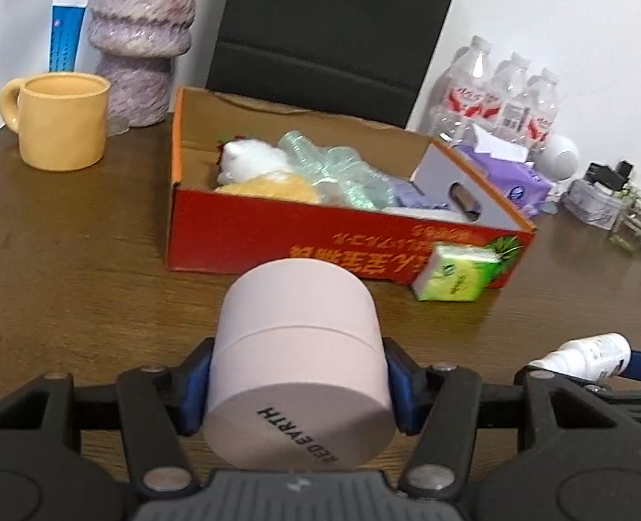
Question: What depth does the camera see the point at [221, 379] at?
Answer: About 0.110 m.

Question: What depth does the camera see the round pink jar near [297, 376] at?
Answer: About 0.102 m.

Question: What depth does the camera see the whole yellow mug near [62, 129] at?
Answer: About 0.351 m.

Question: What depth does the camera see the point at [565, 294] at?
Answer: About 0.469 m.

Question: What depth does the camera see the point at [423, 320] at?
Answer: About 0.352 m.

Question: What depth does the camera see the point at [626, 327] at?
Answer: About 0.450 m.

